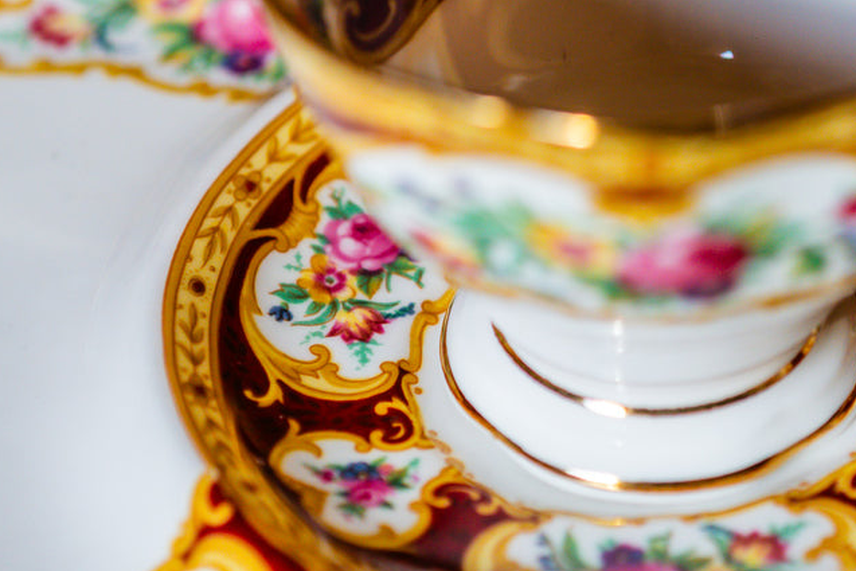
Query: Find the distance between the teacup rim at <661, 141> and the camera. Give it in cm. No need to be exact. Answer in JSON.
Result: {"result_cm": 23}
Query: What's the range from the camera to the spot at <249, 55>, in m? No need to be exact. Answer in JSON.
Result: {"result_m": 0.33}
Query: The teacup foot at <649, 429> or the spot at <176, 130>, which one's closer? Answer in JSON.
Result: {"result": "teacup foot at <649, 429>"}
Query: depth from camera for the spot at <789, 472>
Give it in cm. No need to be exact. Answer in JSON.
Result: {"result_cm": 27}
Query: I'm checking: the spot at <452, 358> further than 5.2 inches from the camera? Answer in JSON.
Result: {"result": true}
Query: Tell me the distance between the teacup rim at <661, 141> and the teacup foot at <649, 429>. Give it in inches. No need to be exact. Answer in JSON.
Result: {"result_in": 2}
